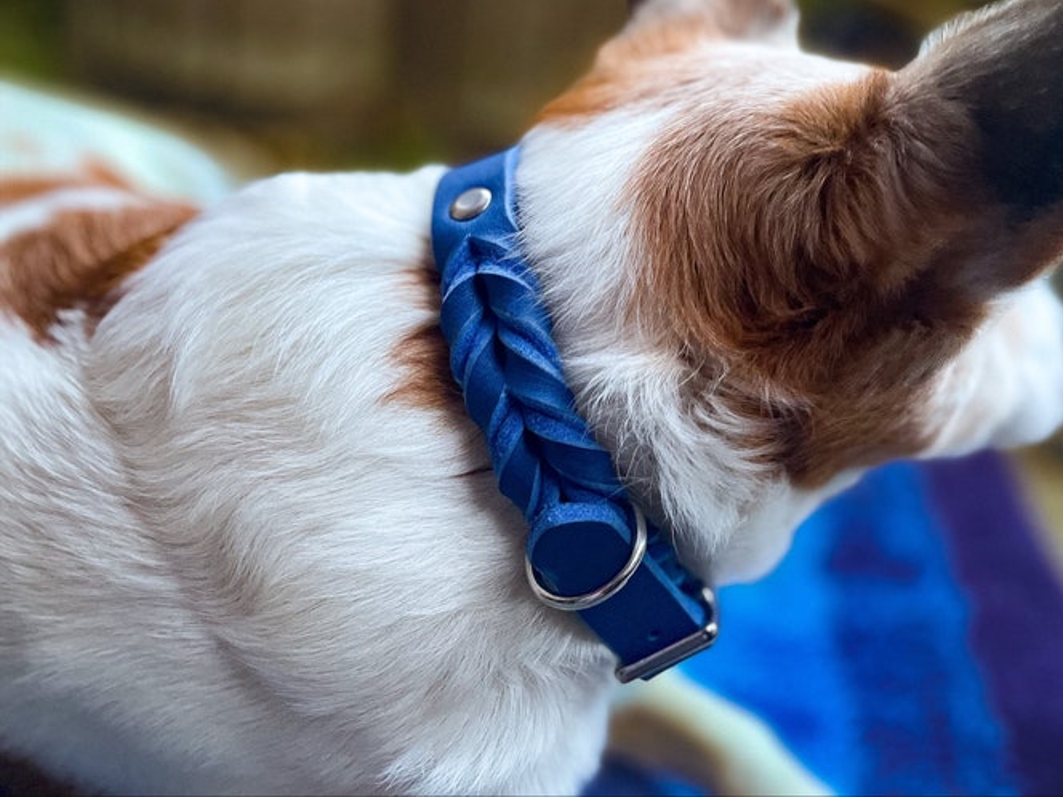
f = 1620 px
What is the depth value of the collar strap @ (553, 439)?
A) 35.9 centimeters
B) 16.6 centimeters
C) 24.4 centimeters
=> A
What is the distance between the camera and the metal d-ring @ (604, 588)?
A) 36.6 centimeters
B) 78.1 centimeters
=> A
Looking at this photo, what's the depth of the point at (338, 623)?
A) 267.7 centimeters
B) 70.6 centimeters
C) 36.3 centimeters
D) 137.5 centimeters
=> C
